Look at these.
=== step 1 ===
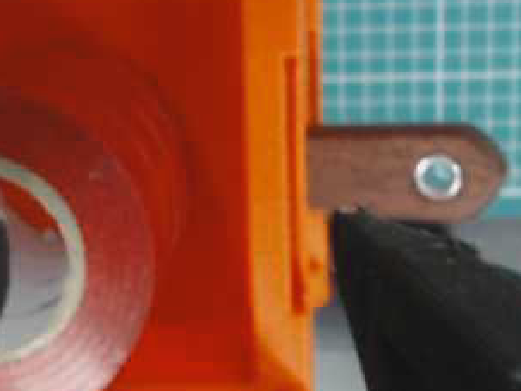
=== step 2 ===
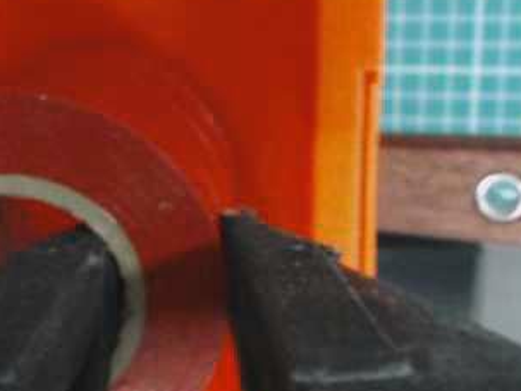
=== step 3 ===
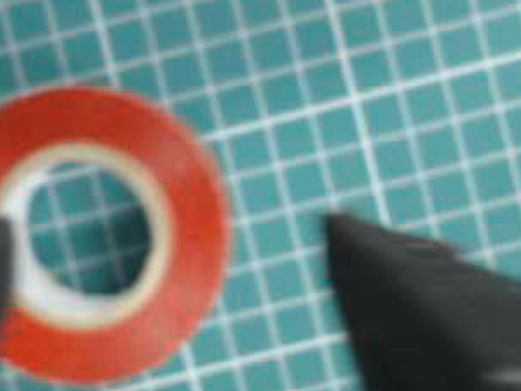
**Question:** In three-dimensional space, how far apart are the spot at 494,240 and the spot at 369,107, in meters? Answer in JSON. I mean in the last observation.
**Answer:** {"result_m": 0.039}

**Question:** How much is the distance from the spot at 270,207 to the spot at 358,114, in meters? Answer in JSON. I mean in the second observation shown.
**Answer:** {"result_m": 0.035}

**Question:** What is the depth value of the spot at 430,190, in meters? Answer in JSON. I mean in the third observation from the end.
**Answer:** {"result_m": 0.288}

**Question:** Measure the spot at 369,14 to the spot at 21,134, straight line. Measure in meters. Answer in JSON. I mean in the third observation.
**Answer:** {"result_m": 0.078}

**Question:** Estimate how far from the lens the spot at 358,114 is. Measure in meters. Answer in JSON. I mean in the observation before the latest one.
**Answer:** {"result_m": 0.189}

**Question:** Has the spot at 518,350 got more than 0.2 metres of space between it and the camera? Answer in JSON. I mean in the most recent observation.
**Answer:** {"result": false}

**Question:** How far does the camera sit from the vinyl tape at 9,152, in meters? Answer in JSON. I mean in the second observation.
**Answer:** {"result_m": 0.139}

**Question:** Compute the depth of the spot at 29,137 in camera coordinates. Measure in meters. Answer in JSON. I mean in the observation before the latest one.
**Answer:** {"result_m": 0.138}

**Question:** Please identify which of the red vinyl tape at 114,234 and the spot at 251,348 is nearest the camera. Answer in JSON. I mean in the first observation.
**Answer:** {"result": "red vinyl tape at 114,234"}

